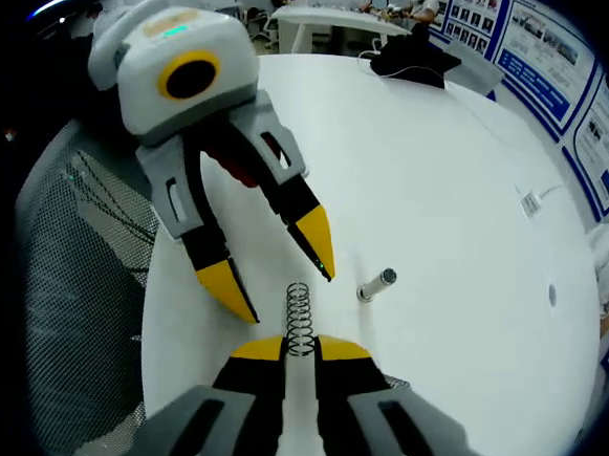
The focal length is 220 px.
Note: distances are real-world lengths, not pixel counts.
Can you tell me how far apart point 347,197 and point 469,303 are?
184 millimetres

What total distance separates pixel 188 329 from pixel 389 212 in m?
0.236

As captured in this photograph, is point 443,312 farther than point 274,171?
Yes

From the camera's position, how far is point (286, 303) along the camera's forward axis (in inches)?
7.16

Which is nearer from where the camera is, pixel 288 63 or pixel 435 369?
pixel 435 369

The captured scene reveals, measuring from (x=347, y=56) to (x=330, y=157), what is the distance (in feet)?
8.000

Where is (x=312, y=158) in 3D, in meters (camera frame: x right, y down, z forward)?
(0.010, -0.085, 0.264)

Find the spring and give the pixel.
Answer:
(298,318)

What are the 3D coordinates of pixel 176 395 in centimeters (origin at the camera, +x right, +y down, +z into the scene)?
(-11.6, 15.2, 13.2)

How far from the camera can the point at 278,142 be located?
0.126m

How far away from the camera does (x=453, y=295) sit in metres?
0.186

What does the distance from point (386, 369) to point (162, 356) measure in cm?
20.4

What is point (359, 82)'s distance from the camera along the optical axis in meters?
0.389

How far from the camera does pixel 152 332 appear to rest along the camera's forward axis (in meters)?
0.159

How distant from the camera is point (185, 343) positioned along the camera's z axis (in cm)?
15.8

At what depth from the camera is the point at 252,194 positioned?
23.5cm

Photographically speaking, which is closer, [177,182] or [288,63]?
[177,182]

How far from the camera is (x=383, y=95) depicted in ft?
1.196
